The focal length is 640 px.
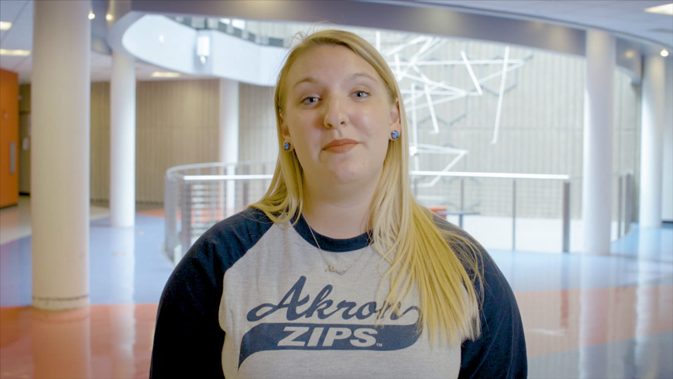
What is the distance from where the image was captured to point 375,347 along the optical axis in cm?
116

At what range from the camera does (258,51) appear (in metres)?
11.9

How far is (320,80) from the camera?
1245mm

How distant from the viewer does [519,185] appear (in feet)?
39.1

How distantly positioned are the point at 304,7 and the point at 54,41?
2330 millimetres

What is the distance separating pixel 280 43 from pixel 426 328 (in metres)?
11.6

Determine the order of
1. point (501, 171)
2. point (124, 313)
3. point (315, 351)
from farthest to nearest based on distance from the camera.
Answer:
point (501, 171) → point (124, 313) → point (315, 351)

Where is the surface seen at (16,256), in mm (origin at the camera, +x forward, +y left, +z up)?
(6660, 3343, -704)

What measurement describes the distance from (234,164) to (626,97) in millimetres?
7152

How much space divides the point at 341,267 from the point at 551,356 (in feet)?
9.40

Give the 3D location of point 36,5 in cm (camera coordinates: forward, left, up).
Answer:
(454, 214, 131)

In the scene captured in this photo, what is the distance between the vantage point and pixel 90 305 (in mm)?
4648

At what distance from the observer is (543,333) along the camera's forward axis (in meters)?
4.12

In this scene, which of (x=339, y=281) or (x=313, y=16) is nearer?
(x=339, y=281)

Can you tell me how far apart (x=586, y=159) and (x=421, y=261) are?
6.89 m

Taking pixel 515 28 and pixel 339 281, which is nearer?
pixel 339 281

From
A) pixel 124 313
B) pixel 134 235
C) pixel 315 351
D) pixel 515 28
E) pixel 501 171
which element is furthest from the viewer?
pixel 501 171

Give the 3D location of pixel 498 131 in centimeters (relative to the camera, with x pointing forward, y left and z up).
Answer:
(1233, -314, 113)

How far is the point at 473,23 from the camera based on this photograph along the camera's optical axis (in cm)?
681

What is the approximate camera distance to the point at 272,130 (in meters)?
13.6

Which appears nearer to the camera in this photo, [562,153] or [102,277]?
[102,277]

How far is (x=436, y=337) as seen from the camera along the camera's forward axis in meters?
1.19

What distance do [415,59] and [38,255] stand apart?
926 cm
